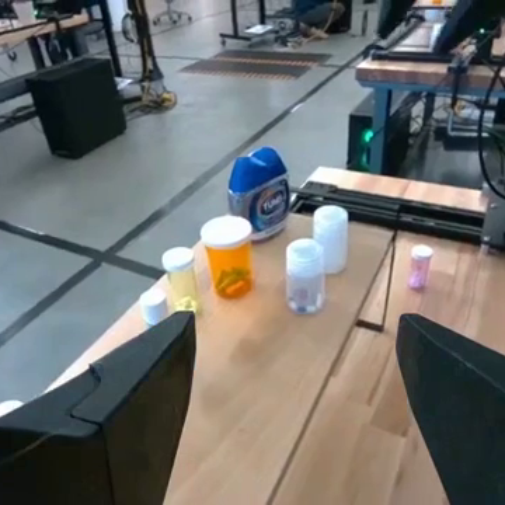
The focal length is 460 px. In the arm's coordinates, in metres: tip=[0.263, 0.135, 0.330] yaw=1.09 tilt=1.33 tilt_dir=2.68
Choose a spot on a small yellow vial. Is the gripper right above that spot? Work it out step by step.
Small yellow vial: at (178, 258)
Spot straight below the gripper: below the image
Gap right in the image ≈ -0.093 m
Gap up in the image ≈ 0.238 m
Image right, in the arm's axes = (cos(yaw), sin(yaw)) = (cos(1.09), sin(1.09)) = (0.462, 0.887)
Image up, in the arm's axes = (-sin(yaw), cos(yaw)) = (-0.887, 0.462)
Move = gap right × image right + gap up × image up = -0.093 × (0.462, 0.887) + 0.238 × (-0.887, 0.462) = (-0.254, 0.027) m
Goal = tip + move = (0.263, 0.135) + (-0.254, 0.027) = (0.009, 0.162) m
Length of the move = √((-0.254)² + 0.027²) = 0.255 m
Lined up (within 0.02 m)? 0.255 ≥ 0.02, so no
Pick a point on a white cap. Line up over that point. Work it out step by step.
White cap: at (225, 232)
Spot straight below the gripper: below the image
Gap right in the image ≈ -0.055 m
Gap up in the image ≈ 0.267 m
Image right, in the arm's axes = (cos(yaw), sin(yaw)) = (cos(1.09), sin(1.09)) = (0.462, 0.887)
Image up, in the arm's axes = (-sin(yaw), cos(yaw)) = (-0.887, 0.462)
Move = gap right × image right + gap up × image up = -0.055 × (0.462, 0.887) + 0.267 × (-0.887, 0.462) = (-0.262, 0.075) m
Goal = tip + move = (0.263, 0.135) + (-0.262, 0.075) = (0.001, 0.210) m
Length of the move = √((-0.262)² + 0.075²) = 0.273 m
Lined up to begin with (within 0.02 m)? 0.273 ≥ 0.02, so no
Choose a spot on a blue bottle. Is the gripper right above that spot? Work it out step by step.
Blue bottle: at (258, 177)
Spot straight below the gripper: below the image
Gap right in the image ≈ -0.024 m
Gap up in the image ≈ 0.349 m
Image right, in the arm's axes = (cos(yaw), sin(yaw)) = (cos(1.09), sin(1.09)) = (0.462, 0.887)
Image up, in the arm's axes = (-sin(yaw), cos(yaw)) = (-0.887, 0.462)
Move = gap right × image right + gap up × image up = -0.024 × (0.462, 0.887) + 0.349 × (-0.887, 0.462) = (-0.321, 0.140) m
Goal = tip + move = (0.263, 0.135) + (-0.321, 0.140) = (-0.058, 0.275) m
Length of the move = √((-0.321)² + 0.140²) = 0.350 m
Lined up (within 0.02 m)? 0.350 ≥ 0.02, so no
